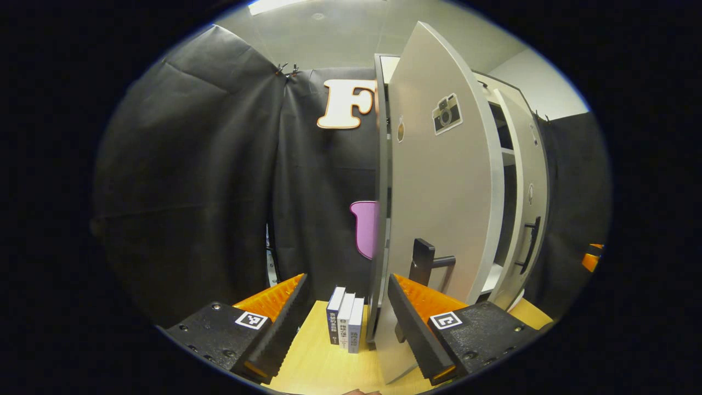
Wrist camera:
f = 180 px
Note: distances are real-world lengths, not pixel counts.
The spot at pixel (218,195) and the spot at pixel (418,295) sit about 49 cm from each other.
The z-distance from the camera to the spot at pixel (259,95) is 48 cm.
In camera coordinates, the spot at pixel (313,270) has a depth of 74 cm.
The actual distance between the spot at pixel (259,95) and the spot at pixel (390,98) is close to 50 cm.
